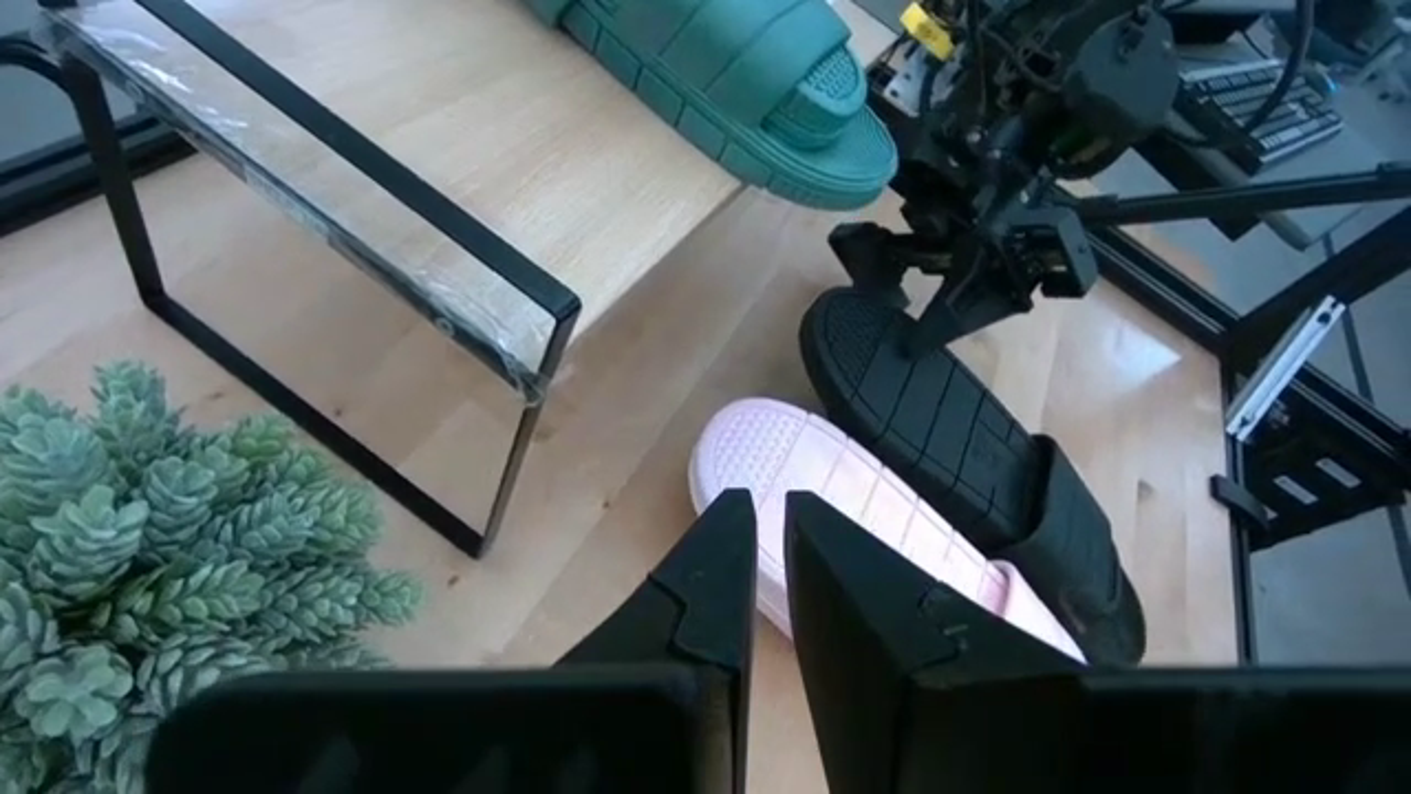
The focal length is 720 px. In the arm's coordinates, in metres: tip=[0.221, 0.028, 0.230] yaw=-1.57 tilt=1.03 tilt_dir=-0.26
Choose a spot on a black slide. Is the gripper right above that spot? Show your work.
Black slide: at (968, 442)
Going straight down, the gripper lands at: (501, 775)
Offset right in the image ≈ 0.223 m
Offset up in the image ≈ 0.174 m
Image right, in the arm's axes = (cos(yaw), sin(yaw)) = (cos(-1.57), sin(-1.57)) = (0.001, -1.000)
Image up, in the arm's axes = (-sin(yaw), cos(yaw)) = (1.000, 0.001)
Move = offset right × image right + offset up × image up = 0.223 × (0.001, -1.000) + 0.174 × (1.000, 0.001) = (0.174, -0.223) m
Target = tip + move = (0.221, 0.028) + (0.174, -0.223) = (0.395, -0.195) m
Distance to move = √(0.174² + (-0.223)²) = 0.283 m
Lined up (within 0.02 m)? 0.283 ≥ 0.02, so no
